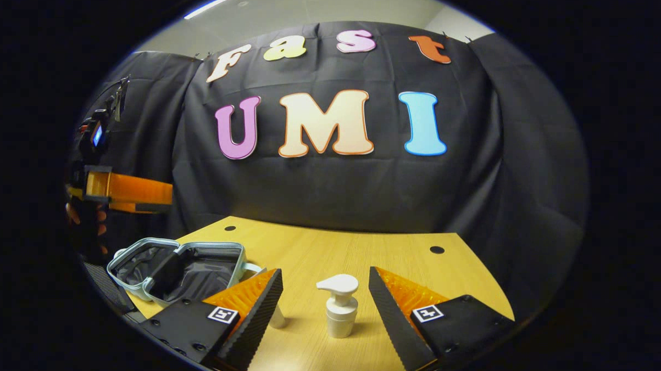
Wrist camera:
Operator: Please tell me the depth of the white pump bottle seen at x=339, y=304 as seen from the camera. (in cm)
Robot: Around 18.2 centimeters
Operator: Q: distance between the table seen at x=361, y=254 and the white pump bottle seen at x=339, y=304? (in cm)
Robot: Around 36.6 centimeters
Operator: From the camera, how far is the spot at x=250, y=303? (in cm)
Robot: Around 7.8 centimeters
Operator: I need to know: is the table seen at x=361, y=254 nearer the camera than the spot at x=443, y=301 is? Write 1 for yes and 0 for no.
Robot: 0
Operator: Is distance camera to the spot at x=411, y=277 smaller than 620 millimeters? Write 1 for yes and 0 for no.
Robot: 1
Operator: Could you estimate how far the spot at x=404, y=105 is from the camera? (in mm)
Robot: Around 600 millimeters
